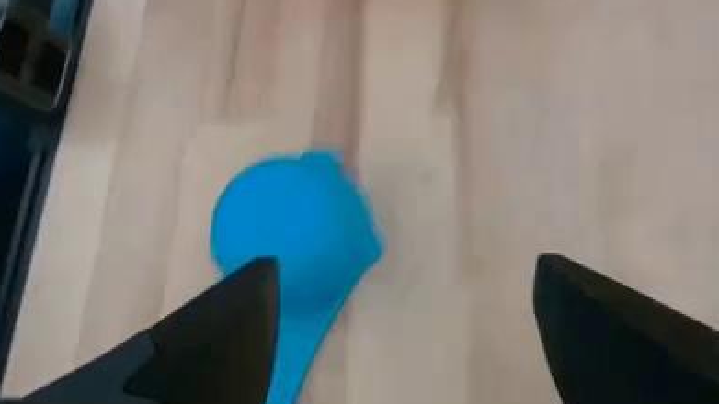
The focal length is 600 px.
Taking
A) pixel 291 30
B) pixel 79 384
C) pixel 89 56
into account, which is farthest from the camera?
pixel 89 56

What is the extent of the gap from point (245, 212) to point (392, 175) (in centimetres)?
6.3

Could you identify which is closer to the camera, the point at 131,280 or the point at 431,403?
the point at 431,403

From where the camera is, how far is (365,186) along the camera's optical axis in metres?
0.254

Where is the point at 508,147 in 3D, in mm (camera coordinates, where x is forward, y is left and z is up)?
(235, -58, 21)

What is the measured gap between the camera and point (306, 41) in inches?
11.39

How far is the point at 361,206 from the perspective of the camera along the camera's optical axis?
0.248 meters

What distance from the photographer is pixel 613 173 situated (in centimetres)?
21.8

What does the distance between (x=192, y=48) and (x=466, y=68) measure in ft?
0.501

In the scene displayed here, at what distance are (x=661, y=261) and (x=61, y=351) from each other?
266mm

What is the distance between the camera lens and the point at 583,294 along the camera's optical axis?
8.8 centimetres

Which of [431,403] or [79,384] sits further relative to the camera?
[431,403]

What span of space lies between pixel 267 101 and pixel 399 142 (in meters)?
0.074

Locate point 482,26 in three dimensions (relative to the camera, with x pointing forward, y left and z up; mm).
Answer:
(255, -53, 76)

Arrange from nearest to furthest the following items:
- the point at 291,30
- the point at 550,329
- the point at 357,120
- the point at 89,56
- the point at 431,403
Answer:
the point at 550,329
the point at 431,403
the point at 357,120
the point at 291,30
the point at 89,56

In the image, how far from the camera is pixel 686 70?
219 mm

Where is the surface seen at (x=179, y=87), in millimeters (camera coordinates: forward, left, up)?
(312, 96, 61)

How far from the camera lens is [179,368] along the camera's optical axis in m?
0.065

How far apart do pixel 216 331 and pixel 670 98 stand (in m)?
0.202

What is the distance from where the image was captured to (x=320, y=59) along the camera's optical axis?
0.928 ft

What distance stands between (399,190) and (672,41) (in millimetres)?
118

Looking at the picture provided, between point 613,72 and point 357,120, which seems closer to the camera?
point 613,72

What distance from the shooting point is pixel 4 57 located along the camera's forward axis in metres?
0.304
